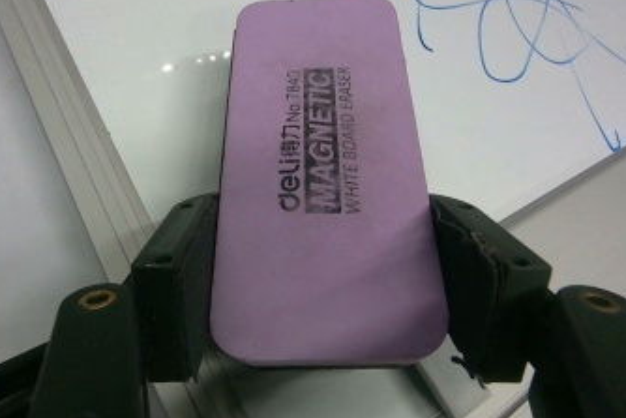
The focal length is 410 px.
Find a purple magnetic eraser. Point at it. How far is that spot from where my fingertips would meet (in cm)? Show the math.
Where the fingertips would meet: at (317, 239), depth ≈ 11.4 cm
Purple magnetic eraser: at (328, 300), depth ≈ 8.1 cm
Forward = object depth − fingertip depth = 8.1 − 11.4 = -3.3 cm
Right of the fingertips ≈ 0.0 cm
Down from the fingertips ≈ 1.0 cm
Total distance = √(forward² + right² + down²) = √((-3.3)² + 0.0² + 1.0²) = 3.4 cm
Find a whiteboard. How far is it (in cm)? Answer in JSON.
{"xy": [544, 66], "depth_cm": 20.7}
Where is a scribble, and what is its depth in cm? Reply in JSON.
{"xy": [557, 8], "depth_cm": 23.5}
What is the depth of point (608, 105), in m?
0.204
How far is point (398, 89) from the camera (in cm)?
10.0
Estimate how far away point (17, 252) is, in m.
0.115
